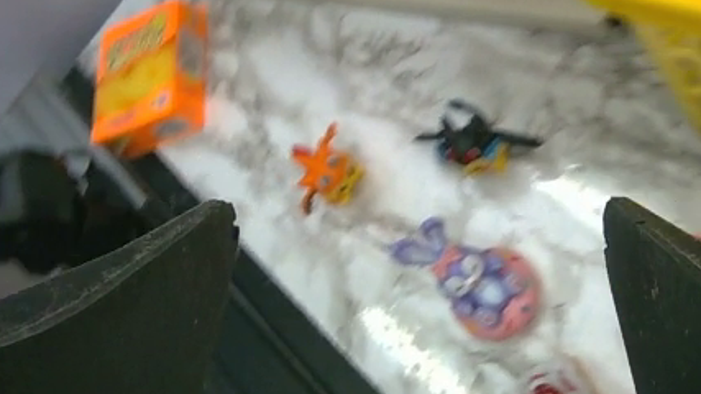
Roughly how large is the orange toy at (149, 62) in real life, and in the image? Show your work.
Real size: about 14.6 cm
Edges: (146, 152), (151, 9)
Size in pixels = sqrt((151 - 146)^2 + (152 - 9)^2) = 143 px
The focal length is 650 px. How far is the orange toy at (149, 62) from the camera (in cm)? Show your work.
Depth = focal length * real size / size in pixels = 650 * 14.6 / 143 = 66.4 cm
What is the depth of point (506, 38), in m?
0.526
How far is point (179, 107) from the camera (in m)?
0.602
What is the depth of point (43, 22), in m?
0.739
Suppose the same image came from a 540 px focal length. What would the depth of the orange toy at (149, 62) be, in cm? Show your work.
Depth = focal length * real size / size in pixels = 540 * 14.6 / 143 = 55.1 cm
